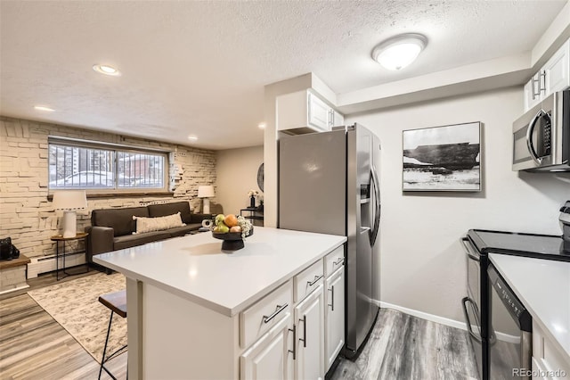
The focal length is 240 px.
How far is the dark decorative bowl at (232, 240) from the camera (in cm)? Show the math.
Endpoints: (212, 236), (253, 233)
Real size ≈ 26.1 cm
Size in the image = √((253 - 212)² + (236 - 233)²) = 41 px
Depth = focal length × real size / size in the image = 240 × 26.1 / 41 = 152.8 cm
